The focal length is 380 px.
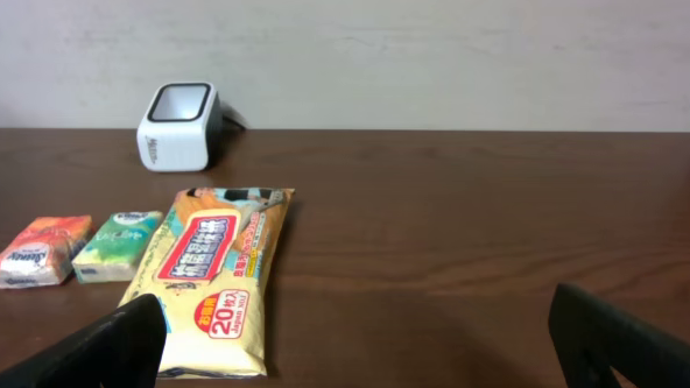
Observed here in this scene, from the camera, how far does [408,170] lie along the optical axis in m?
0.494

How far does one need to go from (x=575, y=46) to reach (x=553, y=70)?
0.041 m

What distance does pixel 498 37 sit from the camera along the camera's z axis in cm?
52.8

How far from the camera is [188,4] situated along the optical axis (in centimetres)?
52.6

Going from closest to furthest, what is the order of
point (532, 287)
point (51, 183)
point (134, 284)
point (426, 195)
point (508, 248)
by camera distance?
point (134, 284)
point (532, 287)
point (508, 248)
point (426, 195)
point (51, 183)

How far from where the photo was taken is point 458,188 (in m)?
0.455

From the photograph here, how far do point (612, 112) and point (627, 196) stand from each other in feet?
0.694

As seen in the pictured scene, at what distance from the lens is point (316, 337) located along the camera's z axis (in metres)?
0.282

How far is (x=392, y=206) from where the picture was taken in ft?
1.391

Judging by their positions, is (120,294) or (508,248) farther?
(508,248)

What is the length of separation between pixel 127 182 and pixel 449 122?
468 millimetres

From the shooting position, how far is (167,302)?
260mm

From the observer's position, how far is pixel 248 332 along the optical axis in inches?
9.82

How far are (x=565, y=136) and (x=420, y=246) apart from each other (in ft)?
1.208

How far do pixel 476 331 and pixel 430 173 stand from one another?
0.243 m

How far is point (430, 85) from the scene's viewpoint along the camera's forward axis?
1.866 ft

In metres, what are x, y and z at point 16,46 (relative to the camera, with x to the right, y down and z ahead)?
(-0.495, -0.224, 0.569)

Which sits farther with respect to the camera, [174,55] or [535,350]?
[174,55]

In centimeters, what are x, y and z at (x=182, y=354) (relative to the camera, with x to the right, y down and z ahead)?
(-10.1, 10.0, 23.6)

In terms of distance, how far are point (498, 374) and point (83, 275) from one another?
33.5cm

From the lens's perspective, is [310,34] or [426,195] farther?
[310,34]

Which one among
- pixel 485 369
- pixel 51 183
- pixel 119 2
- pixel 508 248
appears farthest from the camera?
pixel 119 2

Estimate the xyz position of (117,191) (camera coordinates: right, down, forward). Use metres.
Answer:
(-0.277, -0.003, 0.461)
